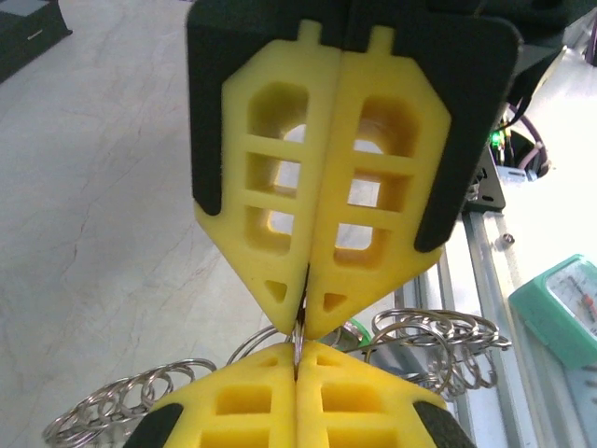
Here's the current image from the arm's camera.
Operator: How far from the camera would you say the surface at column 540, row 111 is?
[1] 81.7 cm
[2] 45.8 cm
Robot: 2
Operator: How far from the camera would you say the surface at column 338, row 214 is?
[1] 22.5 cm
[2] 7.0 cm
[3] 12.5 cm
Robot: 2
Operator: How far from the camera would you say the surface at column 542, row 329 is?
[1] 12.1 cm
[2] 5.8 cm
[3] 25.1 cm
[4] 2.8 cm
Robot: 3
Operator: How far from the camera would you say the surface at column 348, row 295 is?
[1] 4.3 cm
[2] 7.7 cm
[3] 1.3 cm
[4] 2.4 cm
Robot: 2
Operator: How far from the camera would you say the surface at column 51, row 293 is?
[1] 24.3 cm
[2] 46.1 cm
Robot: 1
